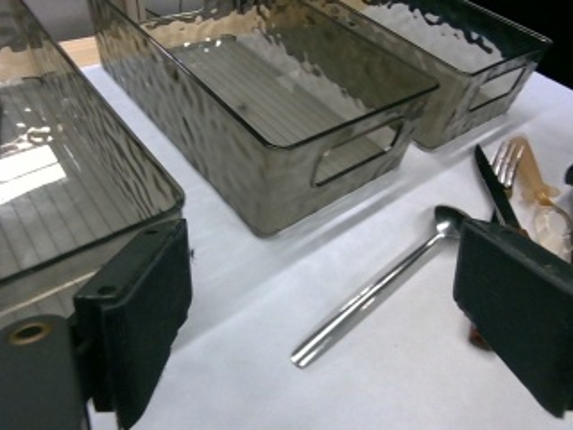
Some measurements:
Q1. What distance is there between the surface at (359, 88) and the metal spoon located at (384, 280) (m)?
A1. 0.171 meters

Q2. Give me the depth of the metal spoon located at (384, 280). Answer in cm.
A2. 24.7 centimeters

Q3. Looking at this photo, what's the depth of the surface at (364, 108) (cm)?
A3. 33.5 centimeters

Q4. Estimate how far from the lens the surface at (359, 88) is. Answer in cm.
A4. 33.1 centimeters

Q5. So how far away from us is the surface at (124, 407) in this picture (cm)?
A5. 6.9 centimeters

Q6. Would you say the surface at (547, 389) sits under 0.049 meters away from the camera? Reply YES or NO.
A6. NO

